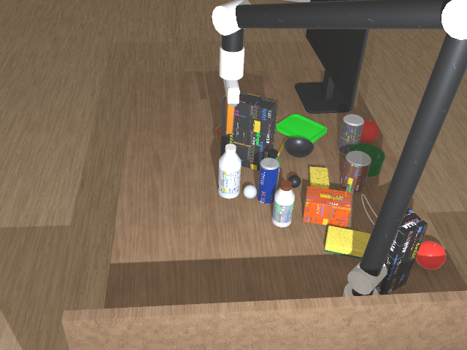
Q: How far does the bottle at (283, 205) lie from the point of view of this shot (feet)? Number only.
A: 4.5
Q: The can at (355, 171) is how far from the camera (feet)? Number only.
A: 4.9
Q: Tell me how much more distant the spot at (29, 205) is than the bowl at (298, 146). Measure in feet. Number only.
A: 2.5
